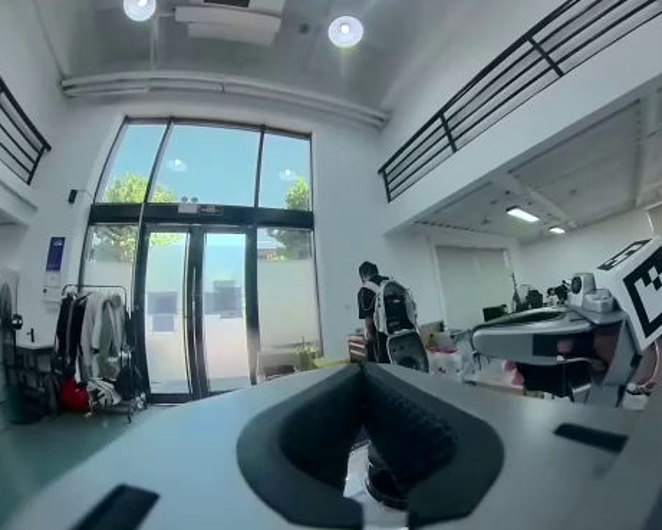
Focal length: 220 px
Give me the depth of the surface at (213, 86). Answer: 3.12 meters
Give me the depth of the surface at (292, 312). Answer: 3.51 meters
Give me the depth of the surface at (356, 62). Answer: 3.44 meters
Give me the depth of the surface at (341, 280). Answer: 3.74 meters
Give me the depth of the surface at (407, 224). Answer: 3.75 meters
Give me the depth of the surface at (437, 300). Answer: 4.37 meters
